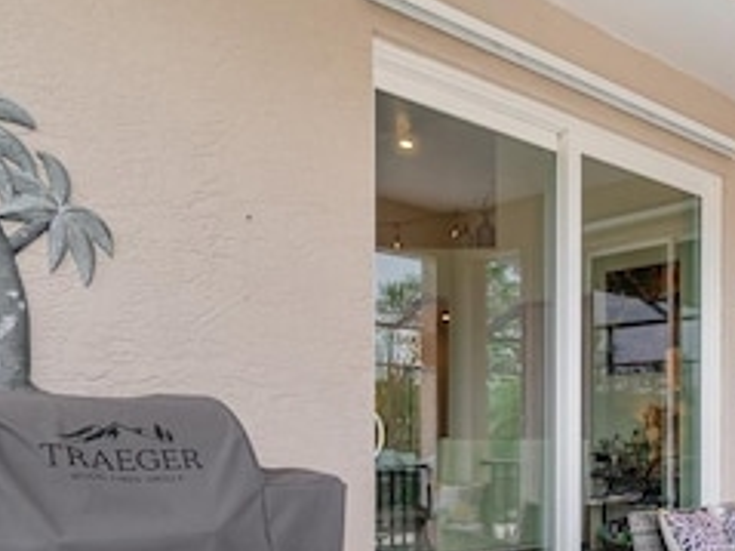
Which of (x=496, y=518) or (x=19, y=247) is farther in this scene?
(x=496, y=518)

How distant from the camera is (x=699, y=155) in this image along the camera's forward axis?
4.91 m

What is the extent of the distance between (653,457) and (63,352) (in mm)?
3254

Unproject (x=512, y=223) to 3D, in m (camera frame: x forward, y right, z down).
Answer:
(4.24, 0.74, -0.24)

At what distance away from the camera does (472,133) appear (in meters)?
3.99

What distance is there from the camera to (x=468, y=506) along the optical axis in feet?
12.5

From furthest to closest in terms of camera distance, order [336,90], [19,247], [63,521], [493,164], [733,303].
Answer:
[733,303], [493,164], [336,90], [19,247], [63,521]

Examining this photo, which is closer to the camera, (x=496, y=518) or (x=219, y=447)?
(x=219, y=447)

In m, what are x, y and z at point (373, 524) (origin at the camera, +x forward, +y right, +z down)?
(3.19, 0.03, 0.97)

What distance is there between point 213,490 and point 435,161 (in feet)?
7.43

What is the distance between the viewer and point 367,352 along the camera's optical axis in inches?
129

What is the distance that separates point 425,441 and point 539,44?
1.92 meters

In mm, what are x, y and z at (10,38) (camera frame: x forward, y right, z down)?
(2722, -976, -632)

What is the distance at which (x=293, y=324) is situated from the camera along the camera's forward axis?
3.09 meters

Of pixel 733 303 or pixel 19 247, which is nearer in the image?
pixel 19 247

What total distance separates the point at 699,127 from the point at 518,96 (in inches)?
52.8

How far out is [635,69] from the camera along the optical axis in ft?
15.0

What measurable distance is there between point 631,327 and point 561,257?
0.72 metres

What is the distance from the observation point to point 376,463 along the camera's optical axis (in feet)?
10.9

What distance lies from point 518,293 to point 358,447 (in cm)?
141

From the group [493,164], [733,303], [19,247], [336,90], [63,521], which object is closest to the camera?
[63,521]

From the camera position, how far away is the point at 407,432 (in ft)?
11.8

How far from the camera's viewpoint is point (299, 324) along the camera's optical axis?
3.11 meters
